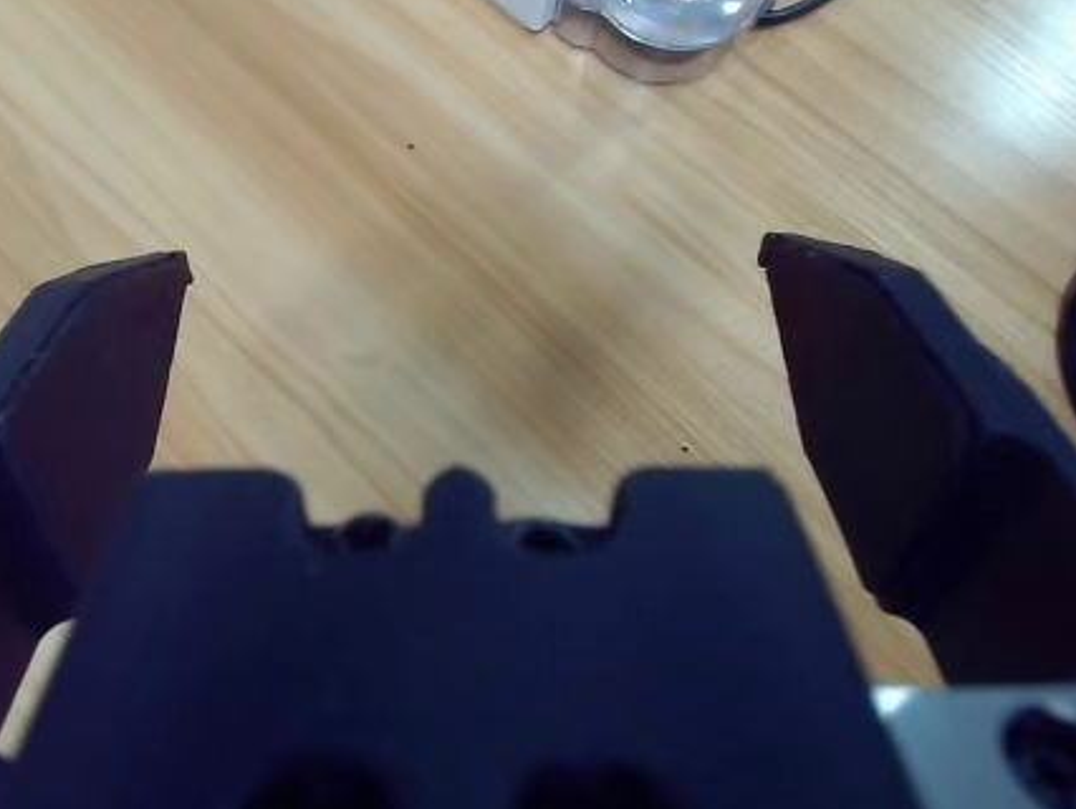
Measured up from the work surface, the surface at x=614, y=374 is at 0.00m.
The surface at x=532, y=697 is 0.23m above the work surface.
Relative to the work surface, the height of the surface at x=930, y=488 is 0.20m.
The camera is 0.28m above the work surface.
